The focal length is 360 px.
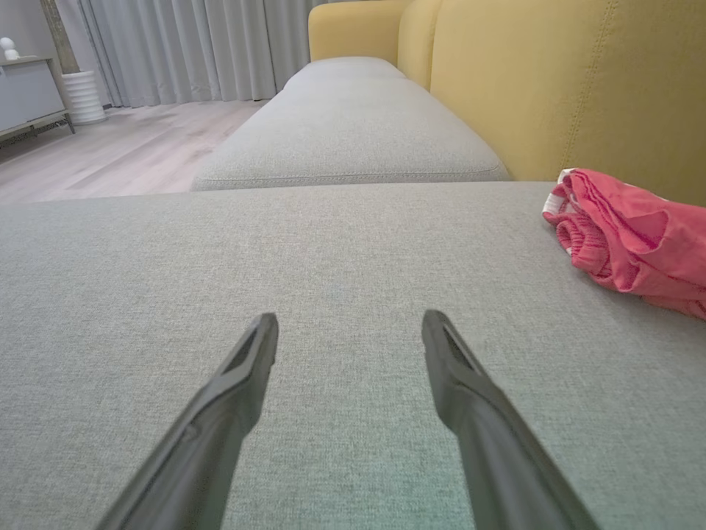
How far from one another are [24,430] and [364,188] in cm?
35.1

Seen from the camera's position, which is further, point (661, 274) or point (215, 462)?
point (661, 274)

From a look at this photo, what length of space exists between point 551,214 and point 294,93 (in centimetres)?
105.9

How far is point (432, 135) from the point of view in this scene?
693mm

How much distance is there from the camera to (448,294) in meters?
0.24

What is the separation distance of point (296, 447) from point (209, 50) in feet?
13.06

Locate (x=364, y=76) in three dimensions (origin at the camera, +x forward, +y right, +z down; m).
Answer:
(1.467, 0.044, -0.731)

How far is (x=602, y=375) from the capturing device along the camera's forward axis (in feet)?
0.60

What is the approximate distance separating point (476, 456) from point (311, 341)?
144 mm

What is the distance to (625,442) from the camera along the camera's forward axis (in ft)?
0.50

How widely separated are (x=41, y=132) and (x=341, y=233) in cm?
354.1

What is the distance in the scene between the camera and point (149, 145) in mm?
2198

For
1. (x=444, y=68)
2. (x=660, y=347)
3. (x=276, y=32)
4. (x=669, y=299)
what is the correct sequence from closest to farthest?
(x=660, y=347), (x=669, y=299), (x=444, y=68), (x=276, y=32)

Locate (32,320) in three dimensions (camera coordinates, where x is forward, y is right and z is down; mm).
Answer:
(222, -206, 35)

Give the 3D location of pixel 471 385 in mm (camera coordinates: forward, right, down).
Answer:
(79, 26, 27)

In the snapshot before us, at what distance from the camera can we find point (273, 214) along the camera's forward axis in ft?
1.14

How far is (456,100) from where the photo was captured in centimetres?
107.8

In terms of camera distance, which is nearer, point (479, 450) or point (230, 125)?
point (479, 450)

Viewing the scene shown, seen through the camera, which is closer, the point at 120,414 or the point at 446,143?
the point at 120,414

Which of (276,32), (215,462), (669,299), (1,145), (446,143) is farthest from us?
(276,32)

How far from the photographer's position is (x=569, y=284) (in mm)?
247

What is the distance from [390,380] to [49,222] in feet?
1.25

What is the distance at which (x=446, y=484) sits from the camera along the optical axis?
14.3 cm
